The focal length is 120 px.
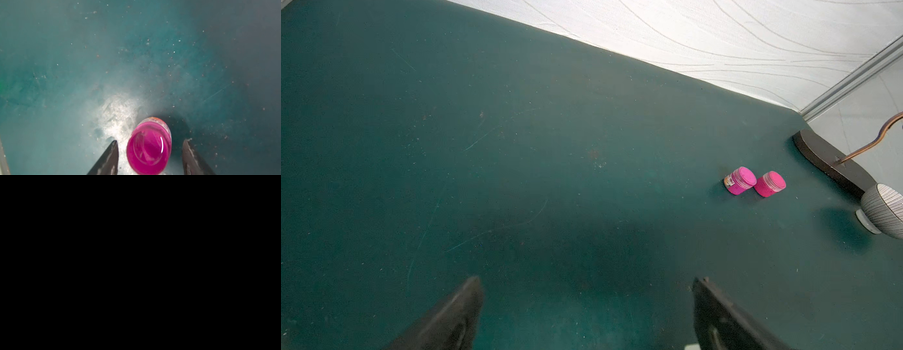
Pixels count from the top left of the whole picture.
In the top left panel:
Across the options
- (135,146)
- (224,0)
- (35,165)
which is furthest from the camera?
(35,165)

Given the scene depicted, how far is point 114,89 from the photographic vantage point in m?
0.129

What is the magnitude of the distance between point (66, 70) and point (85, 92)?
1.36 inches

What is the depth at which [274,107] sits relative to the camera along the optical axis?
0.319 ft

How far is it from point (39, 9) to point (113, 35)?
0.110 metres

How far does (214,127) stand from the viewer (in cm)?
10.7

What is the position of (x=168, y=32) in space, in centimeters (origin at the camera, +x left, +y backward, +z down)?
(-2.9, -12.0, -5.4)

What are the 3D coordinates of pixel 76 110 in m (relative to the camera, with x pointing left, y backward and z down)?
(0.069, -0.138, 0.023)

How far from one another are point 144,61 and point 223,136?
0.097 meters

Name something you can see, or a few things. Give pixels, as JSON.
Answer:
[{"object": "pink paint jar", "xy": [148, 152]}]

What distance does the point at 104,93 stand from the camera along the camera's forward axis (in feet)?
0.431

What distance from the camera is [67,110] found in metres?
0.140

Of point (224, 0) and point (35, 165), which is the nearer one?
point (224, 0)

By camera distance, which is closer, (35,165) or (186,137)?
(186,137)

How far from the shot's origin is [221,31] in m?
0.109

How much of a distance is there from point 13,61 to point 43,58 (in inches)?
1.73

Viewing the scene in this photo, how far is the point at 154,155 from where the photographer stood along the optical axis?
0.087 metres

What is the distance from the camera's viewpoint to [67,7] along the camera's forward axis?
0.487 feet
